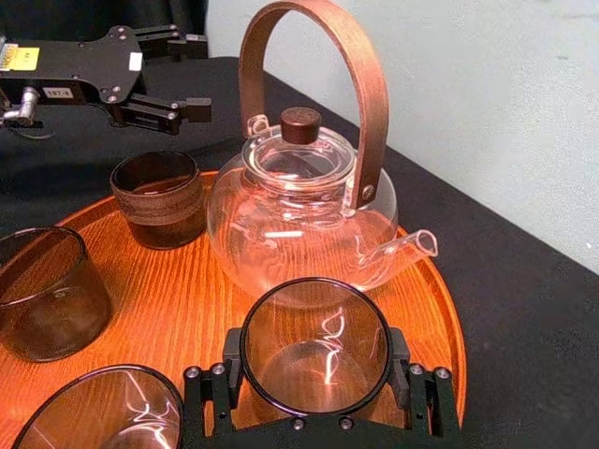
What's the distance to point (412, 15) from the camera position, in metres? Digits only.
0.384
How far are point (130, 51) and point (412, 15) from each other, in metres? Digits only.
0.282
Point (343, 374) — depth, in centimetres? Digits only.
19.3
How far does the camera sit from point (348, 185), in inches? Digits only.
8.7
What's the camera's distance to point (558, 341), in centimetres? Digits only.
25.3
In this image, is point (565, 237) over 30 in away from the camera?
No.
